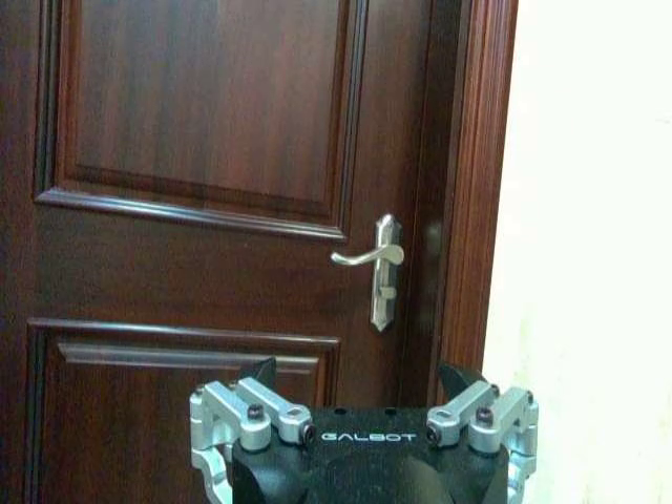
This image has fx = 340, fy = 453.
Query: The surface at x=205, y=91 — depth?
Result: 20.4 inches.
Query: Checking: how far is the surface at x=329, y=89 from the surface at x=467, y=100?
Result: 8.5 inches.
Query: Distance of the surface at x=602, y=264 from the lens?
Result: 22.8 inches.
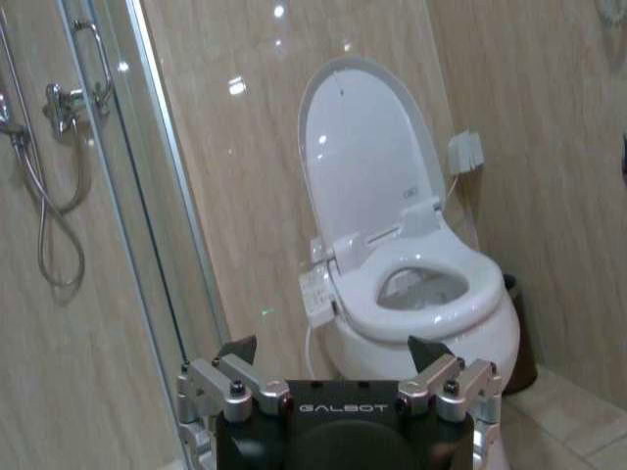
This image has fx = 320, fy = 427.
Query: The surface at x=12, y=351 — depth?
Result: 43.4 inches.
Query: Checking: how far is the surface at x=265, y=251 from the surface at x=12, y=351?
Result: 36.0 inches.
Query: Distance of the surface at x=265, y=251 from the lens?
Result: 47.8 inches.
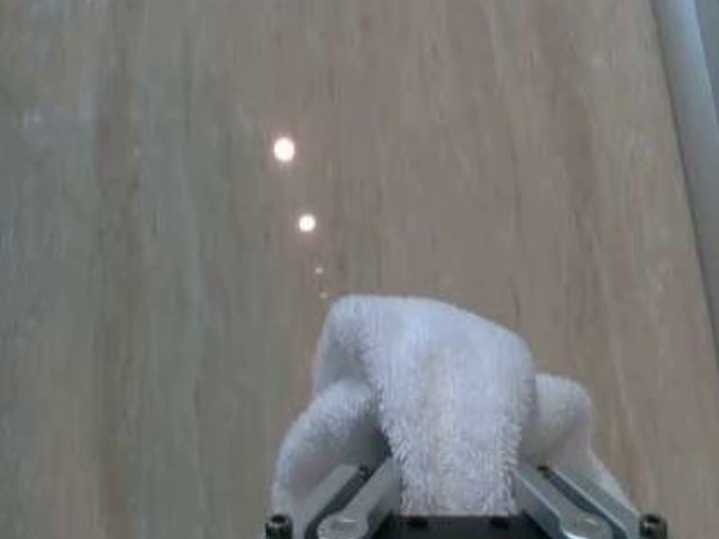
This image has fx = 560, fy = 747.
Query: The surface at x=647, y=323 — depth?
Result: 13.1 inches.
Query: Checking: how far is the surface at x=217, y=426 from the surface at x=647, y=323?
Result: 10.4 inches.
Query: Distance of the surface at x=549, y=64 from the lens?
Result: 14.4 inches.
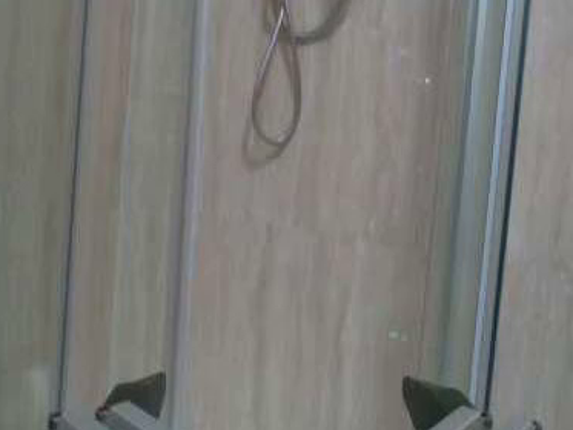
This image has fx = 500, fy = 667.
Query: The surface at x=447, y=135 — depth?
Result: 46.0 inches.
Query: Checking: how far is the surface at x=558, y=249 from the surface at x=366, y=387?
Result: 19.0 inches.
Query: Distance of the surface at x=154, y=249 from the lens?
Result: 48.9 inches.
